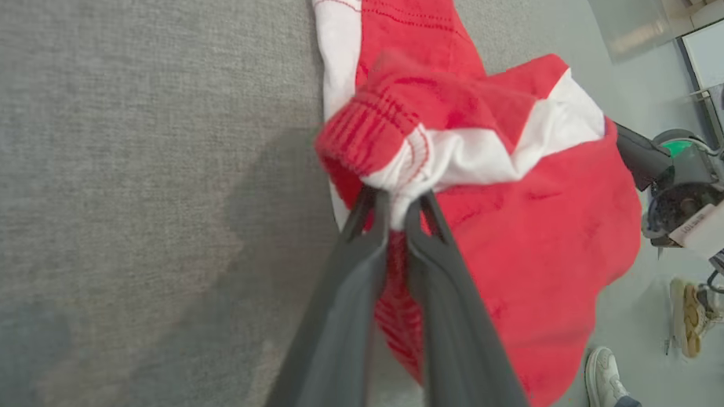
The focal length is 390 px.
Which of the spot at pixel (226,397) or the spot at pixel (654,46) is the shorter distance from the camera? the spot at pixel (226,397)
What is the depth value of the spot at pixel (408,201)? 8.7 cm
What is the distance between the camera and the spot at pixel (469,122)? 9.7 cm
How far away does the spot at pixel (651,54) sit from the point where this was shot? 246.3 cm
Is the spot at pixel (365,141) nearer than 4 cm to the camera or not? no
